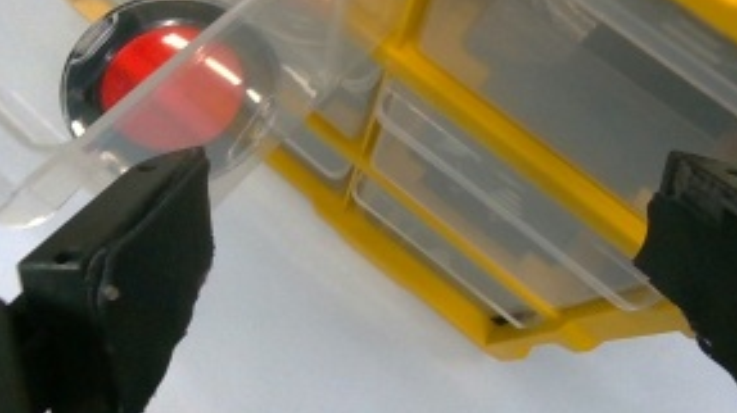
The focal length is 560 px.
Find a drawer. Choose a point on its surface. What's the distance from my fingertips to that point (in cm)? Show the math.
Where the fingertips would meet: pixel (417, 193), depth ≈ 11.2 cm
Drawer: pixel (437, 165), depth ≈ 19.9 cm
Ahead = object depth − fingertip depth = 19.9 − 11.2 = 8.7 cm
Right of the fingertips ≈ 1.4 cm
Down from the fingertips ≈ -0.3 cm
Straight-line distance = √(ahead² + right² + down²) = √(8.7² + 1.4² + (-0.3)²) = 8.8 cm
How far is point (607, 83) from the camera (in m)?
0.147
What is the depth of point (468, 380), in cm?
35.7
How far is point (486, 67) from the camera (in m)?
0.171
